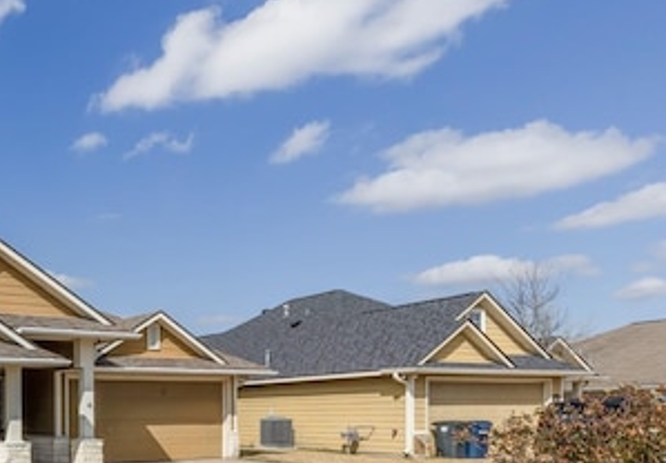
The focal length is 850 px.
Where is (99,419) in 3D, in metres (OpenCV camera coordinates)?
(-6.15, 4.98, 21.53)

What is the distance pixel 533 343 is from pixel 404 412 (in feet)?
19.8

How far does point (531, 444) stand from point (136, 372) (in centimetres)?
1529

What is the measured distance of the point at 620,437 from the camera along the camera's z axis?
716 centimetres

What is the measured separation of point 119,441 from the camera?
857 inches

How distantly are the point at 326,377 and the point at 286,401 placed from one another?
2.83 metres

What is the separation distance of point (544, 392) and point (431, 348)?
201 inches

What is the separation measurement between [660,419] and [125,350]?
17.0 metres

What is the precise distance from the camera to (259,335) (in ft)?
112

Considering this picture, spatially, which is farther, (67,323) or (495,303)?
(495,303)

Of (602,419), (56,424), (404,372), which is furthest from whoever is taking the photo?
(404,372)

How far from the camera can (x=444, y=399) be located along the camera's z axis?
25.4 meters

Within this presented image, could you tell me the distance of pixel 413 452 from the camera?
954 inches

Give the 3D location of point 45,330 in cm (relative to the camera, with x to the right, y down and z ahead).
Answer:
(-677, 235, 1930)

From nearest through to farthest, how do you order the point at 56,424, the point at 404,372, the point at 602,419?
the point at 602,419 < the point at 56,424 < the point at 404,372

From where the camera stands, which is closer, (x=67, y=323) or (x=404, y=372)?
(x=67, y=323)

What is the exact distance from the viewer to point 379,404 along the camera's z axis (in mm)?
25680

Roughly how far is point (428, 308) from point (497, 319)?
7.43 feet

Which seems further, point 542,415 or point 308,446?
point 308,446

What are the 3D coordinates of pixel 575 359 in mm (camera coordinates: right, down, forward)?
(7841, 4274, 28681)

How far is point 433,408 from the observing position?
25.0 m

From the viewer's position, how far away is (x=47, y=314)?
20.4 meters

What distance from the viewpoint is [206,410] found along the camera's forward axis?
76.6 ft
